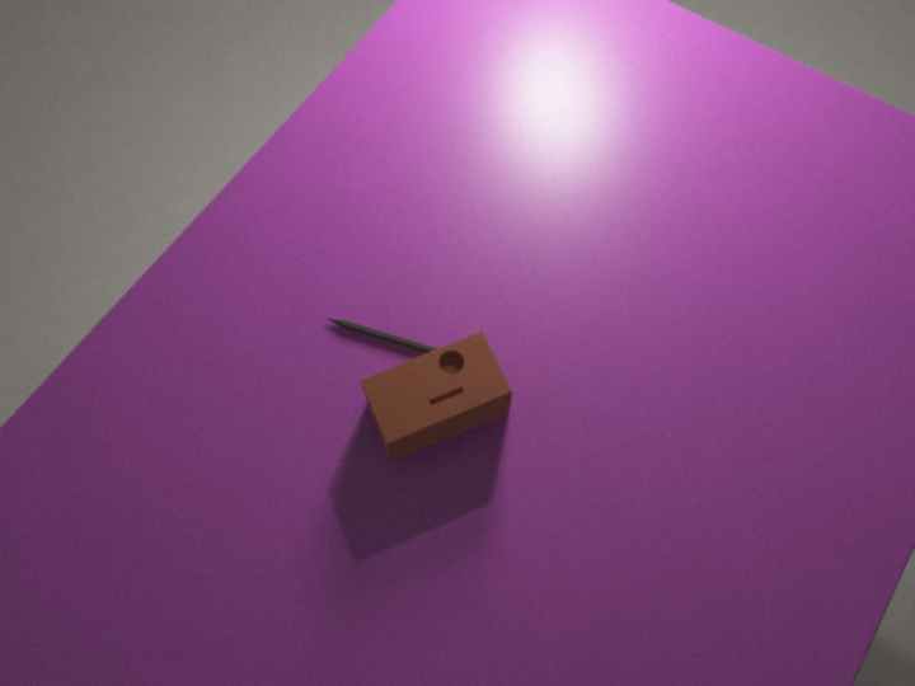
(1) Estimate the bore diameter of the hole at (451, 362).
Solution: 22mm
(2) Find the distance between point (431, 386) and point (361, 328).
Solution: 116mm
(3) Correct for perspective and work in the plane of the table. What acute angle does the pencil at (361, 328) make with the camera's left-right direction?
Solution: 18°
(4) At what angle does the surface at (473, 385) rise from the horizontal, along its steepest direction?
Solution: 0°
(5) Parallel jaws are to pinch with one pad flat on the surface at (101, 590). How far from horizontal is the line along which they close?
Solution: 90°
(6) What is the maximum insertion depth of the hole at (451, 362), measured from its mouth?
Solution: 8mm
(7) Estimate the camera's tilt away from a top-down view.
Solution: 23°
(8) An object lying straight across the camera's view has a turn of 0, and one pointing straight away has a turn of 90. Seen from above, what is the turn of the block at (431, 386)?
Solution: 24°
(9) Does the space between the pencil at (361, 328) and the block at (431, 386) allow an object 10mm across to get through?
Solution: no
